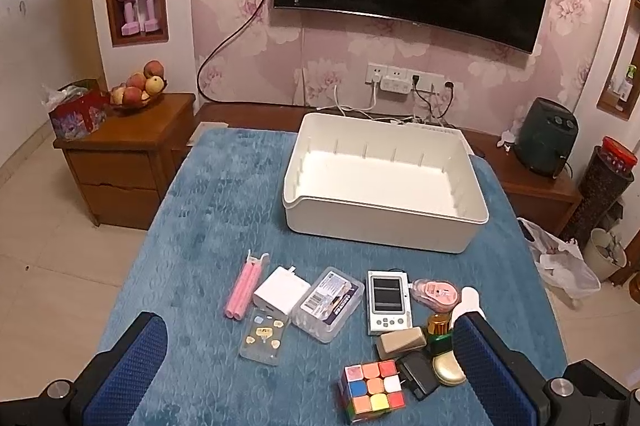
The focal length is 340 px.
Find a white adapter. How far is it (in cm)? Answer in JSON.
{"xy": [281, 293], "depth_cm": 41.6}
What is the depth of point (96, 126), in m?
1.062
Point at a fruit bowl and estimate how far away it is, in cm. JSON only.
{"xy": [137, 93], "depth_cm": 110.3}
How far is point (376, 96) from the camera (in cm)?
137.1
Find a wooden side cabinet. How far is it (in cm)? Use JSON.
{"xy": [127, 157], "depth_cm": 107.2}
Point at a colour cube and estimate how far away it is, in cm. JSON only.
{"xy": [371, 391], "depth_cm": 31.0}
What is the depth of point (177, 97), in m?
1.251
